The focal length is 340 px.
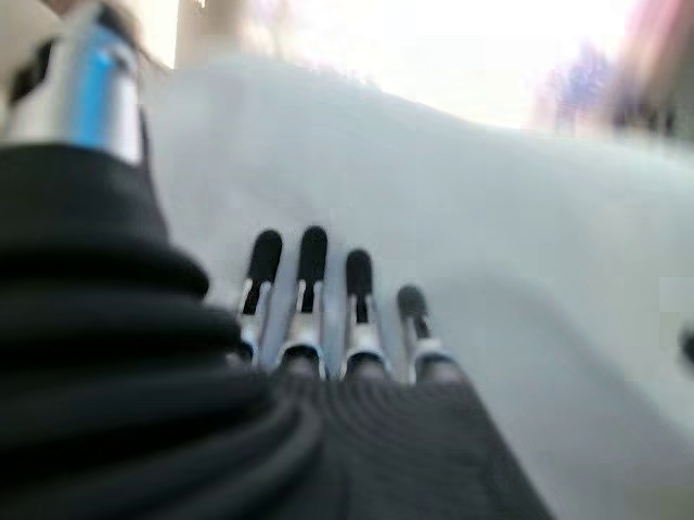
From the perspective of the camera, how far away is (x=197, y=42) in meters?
2.30
